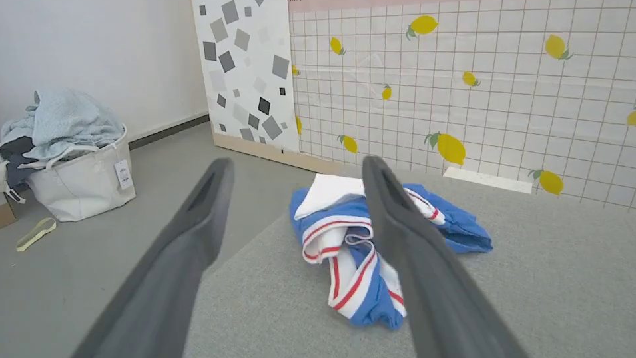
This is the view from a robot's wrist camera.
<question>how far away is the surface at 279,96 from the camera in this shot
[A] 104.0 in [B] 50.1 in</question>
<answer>B</answer>
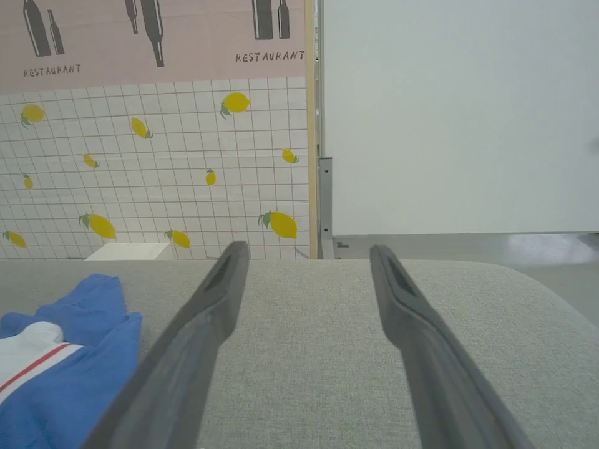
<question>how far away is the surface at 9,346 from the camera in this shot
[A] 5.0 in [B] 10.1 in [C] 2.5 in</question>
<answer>B</answer>
